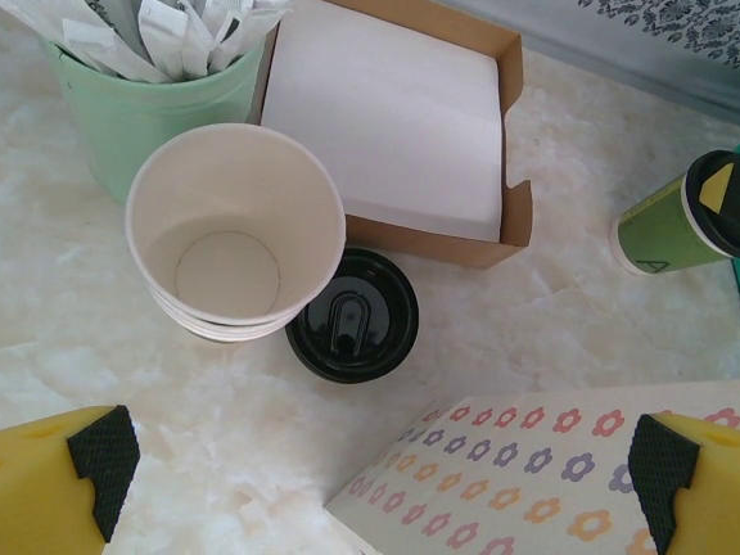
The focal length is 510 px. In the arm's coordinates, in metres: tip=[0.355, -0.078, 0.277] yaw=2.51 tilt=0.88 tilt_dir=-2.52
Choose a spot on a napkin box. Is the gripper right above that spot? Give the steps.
Napkin box: at (388, 118)
Where the gripper would land: (234, 439)
Error right in the image ≈ 0.091 m
Error up in the image ≈ 0.245 m
Image right, in the arm's axes = (cos(yaw), sin(yaw)) = (cos(2.51), sin(2.51)) = (-0.807, 0.590)
Image up, in the arm's axes = (-sin(yaw), cos(yaw)) = (-0.590, -0.807)
Move = error right * image right + error up * image up = 0.091 * (-0.807, 0.590) + 0.245 * (-0.590, -0.807) = (-0.218, -0.144) m
Target = tip + move = (0.355, -0.078) + (-0.218, -0.144) = (0.137, -0.222) m
Length of the move = sqrt((-0.218)^2 + (-0.144)^2) = 0.261 m
Lined up (within 0.02 m)? 0.261 >= 0.02, so no
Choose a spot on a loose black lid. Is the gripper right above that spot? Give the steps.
Loose black lid: at (352, 314)
Where the gripper would land: (234, 439)
Error right in the image ≈ 0.069 m
Error up in the image ≈ 0.084 m
Image right, in the arm's axes = (cos(yaw), sin(yaw)) = (cos(2.51), sin(2.51)) = (-0.807, 0.590)
Image up, in the arm's axes = (-sin(yaw), cos(yaw)) = (-0.590, -0.807)
Move = error right * image right + error up * image up = 0.069 * (-0.807, 0.590) + 0.084 * (-0.590, -0.807) = (-0.105, -0.027) m
Target = tip + move = (0.355, -0.078) + (-0.105, -0.027) = (0.250, -0.105) m
Length of the move = sqrt((-0.105)^2 + (-0.027)^2) = 0.108 m
Lined up (within 0.02 m)? 0.108 >= 0.02, so no
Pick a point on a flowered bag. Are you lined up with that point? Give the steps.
Flowered bag: at (555, 478)
Where the gripper would land: (234, 439)
Error right in the image ≈ 0.102 m
Error up in the image ≈ -0.013 m
Image right, in the arm's axes = (cos(yaw), sin(yaw)) = (cos(2.51), sin(2.51)) = (-0.807, 0.590)
Image up, in the arm's axes = (-sin(yaw), cos(yaw)) = (-0.590, -0.807)
Move = error right * image right + error up * image up = 0.102 * (-0.807, 0.590) + (-0.013) * (-0.590, -0.807) = (-0.075, 0.071) m
Target = tip + move = (0.355, -0.078) + (-0.075, 0.071) = (0.280, -0.007) m
Length of the move = sqrt((-0.075)^2 + 0.071^2) = 0.103 m
Lined up (within 0.02 m)? 0.103 >= 0.02, so no
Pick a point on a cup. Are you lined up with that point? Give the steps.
Cup: at (648, 231)
Where the gripper would land: (234, 439)
Error right in the image ≈ 0.322 m
Error up in the image ≈ 0.171 m
Image right, in the arm's axes = (cos(yaw), sin(yaw)) = (cos(2.51), sin(2.51)) = (-0.807, 0.590)
Image up, in the arm's axes = (-sin(yaw), cos(yaw)) = (-0.590, -0.807)
Move = error right * image right + error up * image up = 0.322 * (-0.807, 0.590) + 0.171 * (-0.590, -0.807) = (-0.361, 0.052) m
Target = tip + move = (0.355, -0.078) + (-0.361, 0.052) = (-0.006, -0.026) m
Length of the move = sqrt((-0.361)^2 + 0.052^2) = 0.365 m
Lined up (within 0.02 m)? 0.365 >= 0.02, so no
